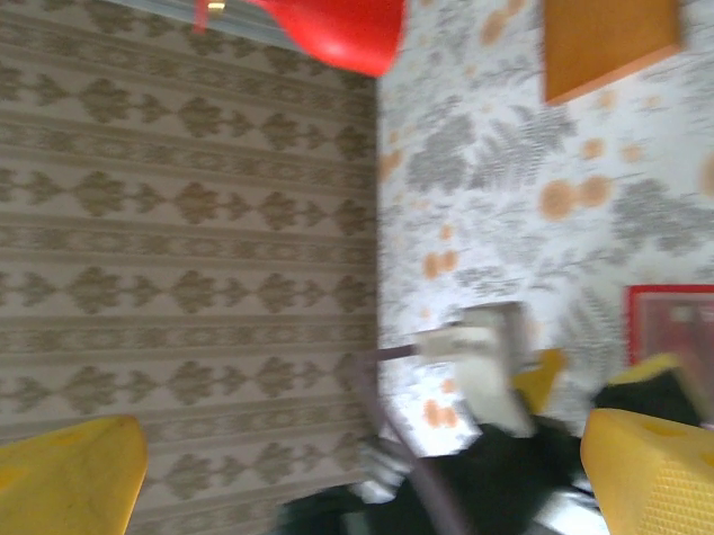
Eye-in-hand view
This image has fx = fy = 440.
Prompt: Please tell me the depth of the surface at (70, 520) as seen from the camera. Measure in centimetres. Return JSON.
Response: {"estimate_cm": 7.1}

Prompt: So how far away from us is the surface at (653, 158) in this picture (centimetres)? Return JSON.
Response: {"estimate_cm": 35.0}

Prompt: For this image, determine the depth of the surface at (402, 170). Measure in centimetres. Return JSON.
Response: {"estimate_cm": 69.6}

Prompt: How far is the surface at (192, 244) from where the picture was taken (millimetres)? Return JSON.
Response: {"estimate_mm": 694}

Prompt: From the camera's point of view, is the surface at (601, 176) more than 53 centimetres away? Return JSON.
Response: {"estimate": false}

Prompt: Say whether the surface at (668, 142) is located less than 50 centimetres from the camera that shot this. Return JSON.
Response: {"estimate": true}

